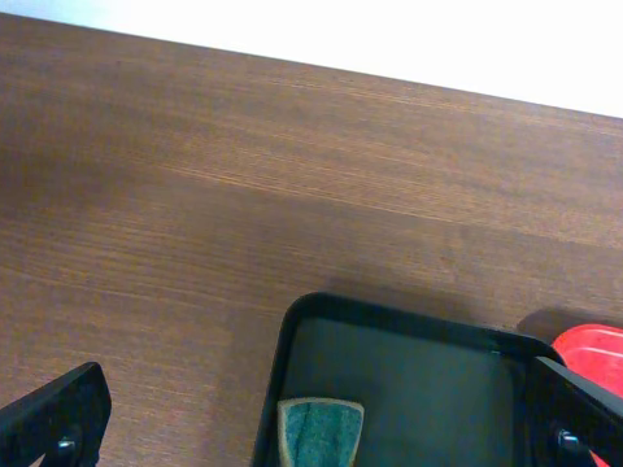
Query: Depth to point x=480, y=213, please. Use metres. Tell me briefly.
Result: The distance from the camera to point x=480, y=213 is 0.360 m.
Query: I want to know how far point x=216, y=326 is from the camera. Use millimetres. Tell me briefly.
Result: Point x=216, y=326 lies at roughly 308 mm from the camera.
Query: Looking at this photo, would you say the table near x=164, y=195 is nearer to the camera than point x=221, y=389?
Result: no
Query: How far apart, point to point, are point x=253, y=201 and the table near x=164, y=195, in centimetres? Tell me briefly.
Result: Between point x=253, y=201 and the table near x=164, y=195, the distance is 7.4 cm.
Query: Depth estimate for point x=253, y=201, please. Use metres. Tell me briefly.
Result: The z-distance from the camera to point x=253, y=201 is 0.351 m.
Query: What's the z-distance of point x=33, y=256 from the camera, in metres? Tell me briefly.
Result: Looking through the camera, point x=33, y=256 is about 0.322 m away.
